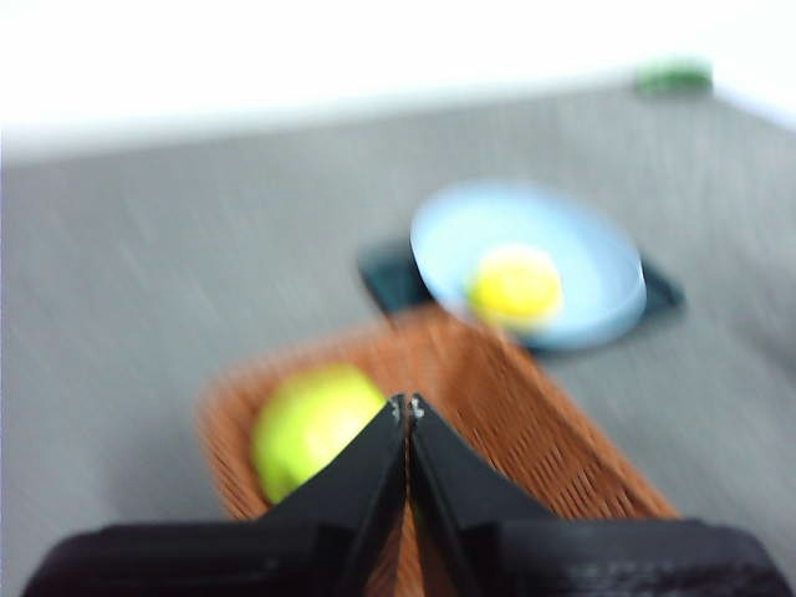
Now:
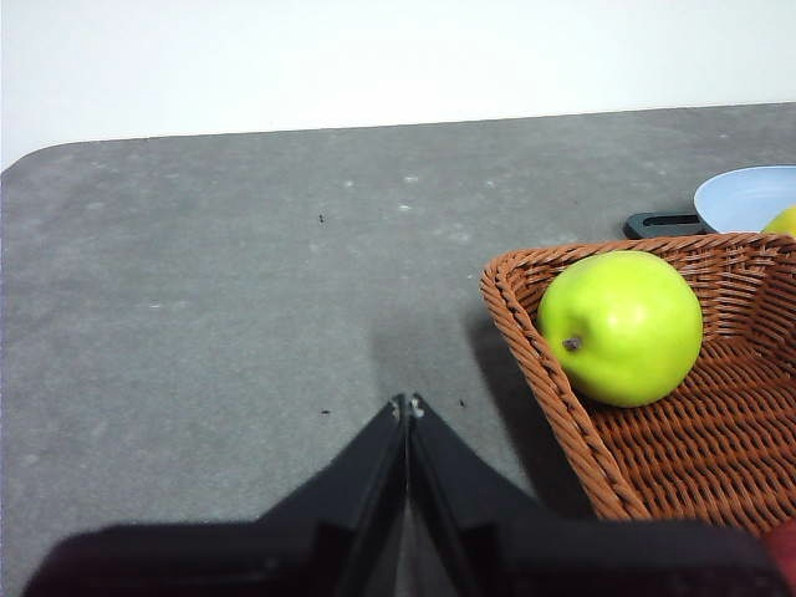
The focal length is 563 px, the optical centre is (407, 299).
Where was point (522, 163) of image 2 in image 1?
[264, 185]
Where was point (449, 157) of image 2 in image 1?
[185, 180]
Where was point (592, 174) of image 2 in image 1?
[332, 197]
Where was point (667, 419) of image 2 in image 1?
hidden
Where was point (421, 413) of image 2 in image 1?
on the gripper
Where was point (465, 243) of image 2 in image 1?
[201, 306]
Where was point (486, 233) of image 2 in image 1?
[224, 289]
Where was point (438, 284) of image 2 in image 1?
[170, 369]
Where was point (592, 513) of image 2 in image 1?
out of view
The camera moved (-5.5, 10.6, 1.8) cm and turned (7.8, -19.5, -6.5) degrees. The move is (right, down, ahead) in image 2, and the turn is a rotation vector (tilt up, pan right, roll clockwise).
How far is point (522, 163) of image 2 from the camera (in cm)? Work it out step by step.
In image 1: (264, 185)
Lens distortion: small
Corrected for the turn = (264, 185) rotated by (-7.8, 19.5, 6.5) degrees = (468, 261)
Disparity in y = 261 - 163 = 98 px
Pixels from centre = 261 - 299 = -38 px
Depth = (focal length × move down - pixels from centre × move ahead) / disparity = (563 × 10.6 - (-38) × 1.8) / 98 = (5967.8 - (-68.4)) / 98 = 6036.2 / 98 = 61.6 cm
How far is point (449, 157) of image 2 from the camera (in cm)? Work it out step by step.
In image 1: (185, 180)
Lens distortion: small
Corrected for the turn = (185, 180) rotated by (-7.8, 19.5, 6.5) degrees = (398, 252)
Disparity in y = 252 - 157 = 95 px
Pixels from centre = 252 - 299 = -47 px
Depth = (focal length × move down - pixels from centre × move ahead) / disparity = (563 × 10.6 - (-47) × 1.8) / 95 = (5967.8 - (-84.6)) / 95 = 6052.4 / 95 = 63.7 cm
